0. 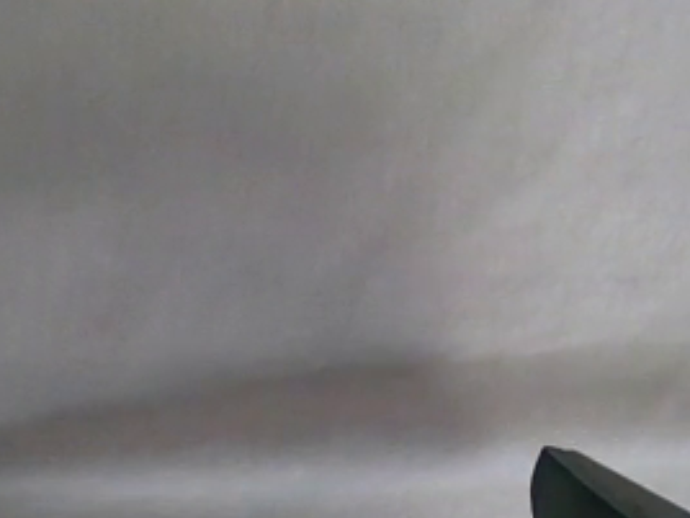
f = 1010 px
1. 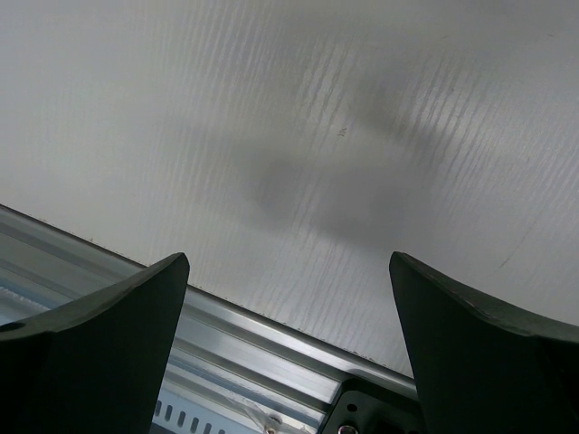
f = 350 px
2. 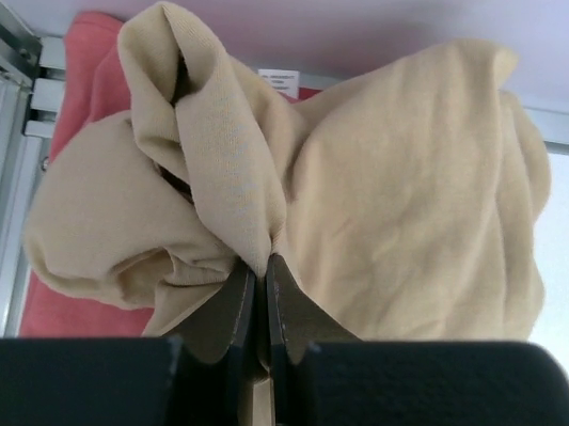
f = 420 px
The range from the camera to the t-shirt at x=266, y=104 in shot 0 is 0.143 meters.
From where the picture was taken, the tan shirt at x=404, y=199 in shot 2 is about 0.181 meters away.
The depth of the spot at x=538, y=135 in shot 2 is 0.198 meters.
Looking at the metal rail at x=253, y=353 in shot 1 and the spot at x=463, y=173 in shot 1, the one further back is the metal rail at x=253, y=353 in shot 1.
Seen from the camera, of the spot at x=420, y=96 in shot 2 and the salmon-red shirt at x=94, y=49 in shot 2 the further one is the salmon-red shirt at x=94, y=49 in shot 2.
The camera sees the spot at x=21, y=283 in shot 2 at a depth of 0.264 meters.
